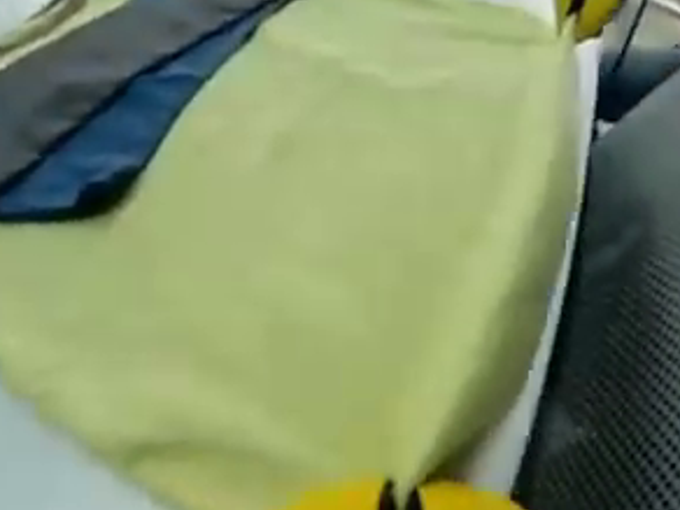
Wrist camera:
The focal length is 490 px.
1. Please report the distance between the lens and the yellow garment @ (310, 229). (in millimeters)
185 mm.
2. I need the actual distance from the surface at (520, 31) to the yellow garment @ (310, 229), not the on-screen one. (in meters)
0.23 m.
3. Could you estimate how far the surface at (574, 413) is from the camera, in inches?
6 in.
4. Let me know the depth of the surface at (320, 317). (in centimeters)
16 cm.
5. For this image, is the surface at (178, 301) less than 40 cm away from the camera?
Yes.
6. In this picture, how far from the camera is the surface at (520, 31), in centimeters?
30 cm.
